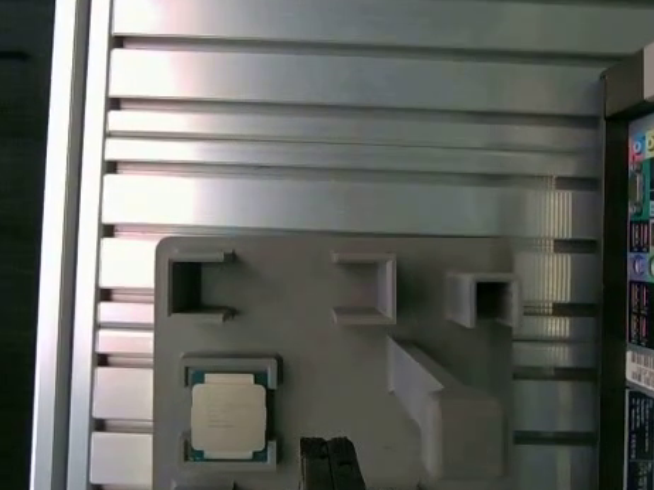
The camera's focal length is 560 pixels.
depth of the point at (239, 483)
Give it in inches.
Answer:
Roughly 13.3 in.
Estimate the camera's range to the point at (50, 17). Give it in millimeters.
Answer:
Approximately 1154 mm.
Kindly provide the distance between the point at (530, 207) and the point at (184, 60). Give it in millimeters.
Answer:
My estimate is 235 mm.
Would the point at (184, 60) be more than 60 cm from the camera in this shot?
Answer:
Nope.
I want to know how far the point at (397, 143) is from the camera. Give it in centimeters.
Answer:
35.0 cm from the camera.
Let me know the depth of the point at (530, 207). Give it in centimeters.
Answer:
Estimated at 35.3 cm.
